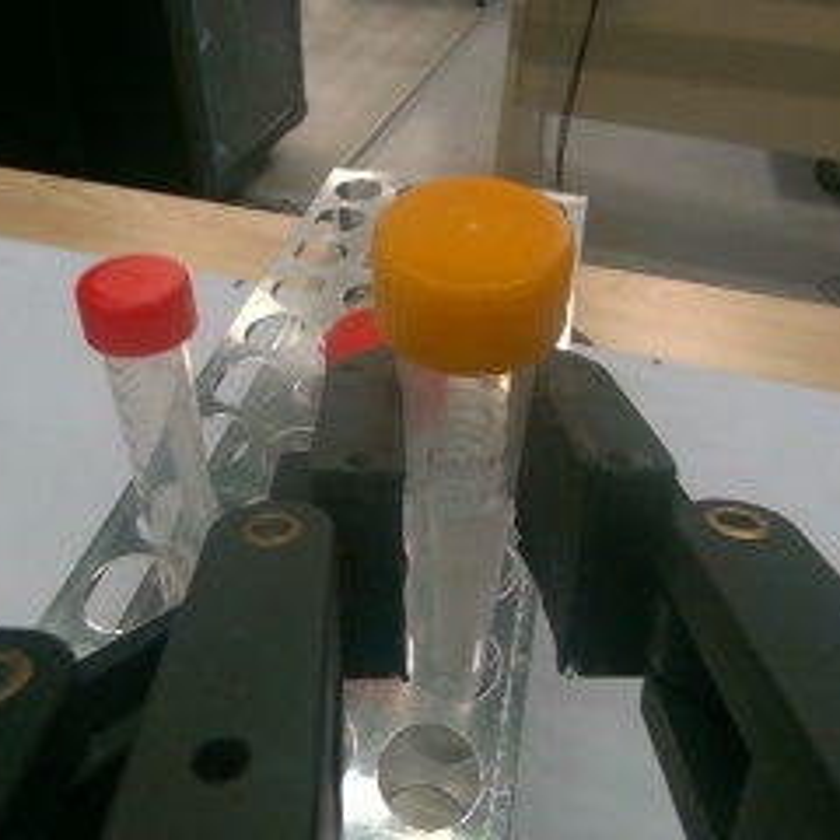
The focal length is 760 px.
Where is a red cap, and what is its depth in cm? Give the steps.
Position in the image: (134, 295)
Opposite edges: (78, 306), (194, 306)
Apparent size = 194 − 78 = 116 px
Physical size ≈ 2.0 cm
Distance from the camera = focal length × physical size / apparent size = 760 × 2.0 / 116 = 13.1 cm
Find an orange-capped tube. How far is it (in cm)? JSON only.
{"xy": [474, 243], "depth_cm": 6.9}
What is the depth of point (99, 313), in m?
0.137
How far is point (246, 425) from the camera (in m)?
0.202
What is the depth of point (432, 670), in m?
0.133
